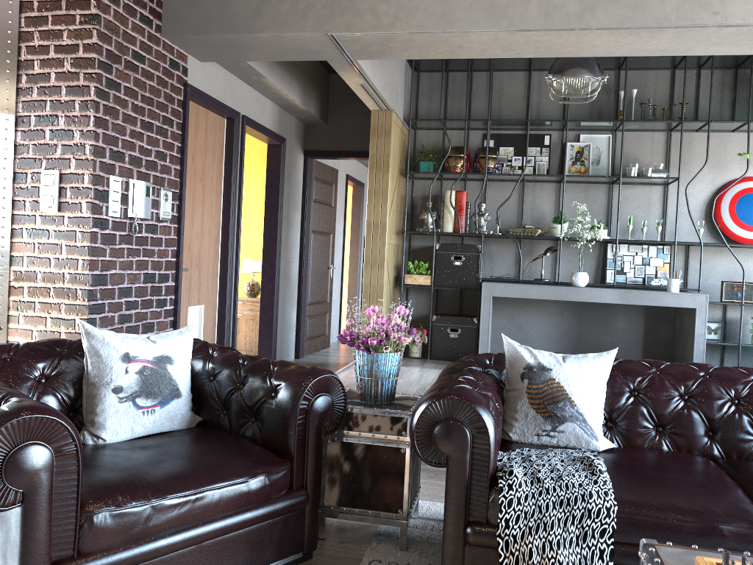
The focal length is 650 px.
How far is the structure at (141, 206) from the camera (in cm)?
448.0
